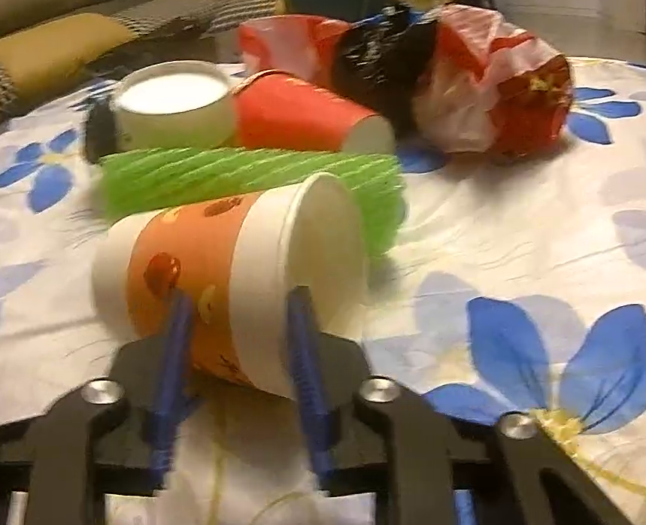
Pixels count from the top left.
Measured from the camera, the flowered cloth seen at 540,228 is 0.193 m away.
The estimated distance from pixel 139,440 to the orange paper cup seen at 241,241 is 0.059 m.
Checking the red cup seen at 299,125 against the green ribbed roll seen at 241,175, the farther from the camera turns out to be the red cup.
